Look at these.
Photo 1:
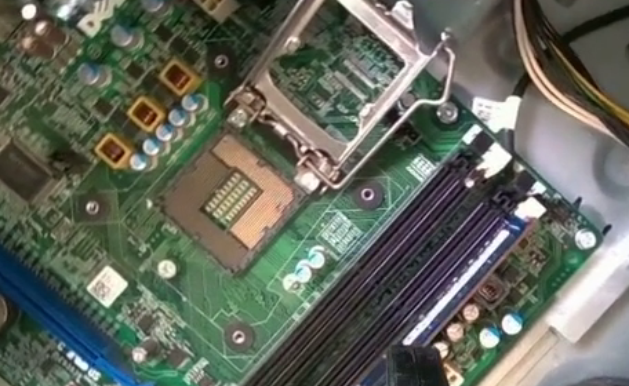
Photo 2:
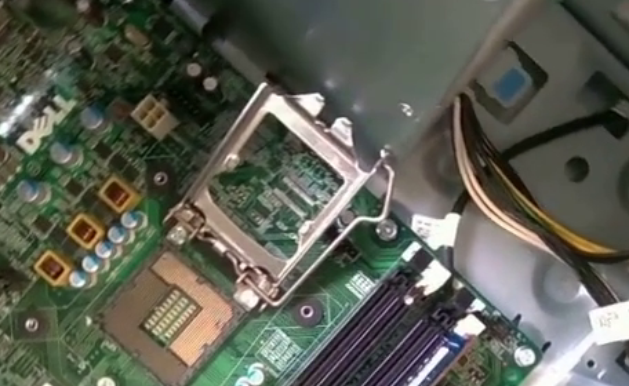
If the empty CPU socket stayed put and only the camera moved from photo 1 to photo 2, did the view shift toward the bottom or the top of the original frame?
the top
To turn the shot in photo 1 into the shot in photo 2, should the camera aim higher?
yes
